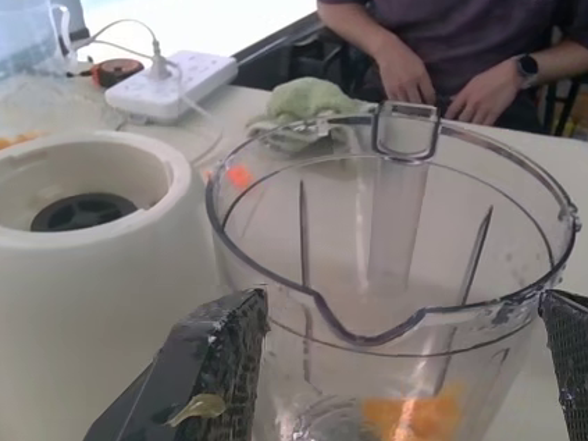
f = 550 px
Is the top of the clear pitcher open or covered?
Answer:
Open, with no lid on.
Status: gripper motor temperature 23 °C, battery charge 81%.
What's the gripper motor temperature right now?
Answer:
23 °C
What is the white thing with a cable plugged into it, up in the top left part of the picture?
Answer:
It's a white power strip.
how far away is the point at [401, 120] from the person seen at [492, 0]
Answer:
~84.8 centimetres
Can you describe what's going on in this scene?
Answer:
A clear blender jug with something orange near its bottom stands on a pale table, next to a cream-coloured appliance base. Dark gripper fingers are on either side of the jug. Behind it are a crumpled green cloth, a white power strip and a seated person in a dark purple top.
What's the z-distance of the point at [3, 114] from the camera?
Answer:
~57.0 centimetres
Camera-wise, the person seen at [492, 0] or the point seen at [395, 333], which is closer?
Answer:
The point seen at [395, 333]
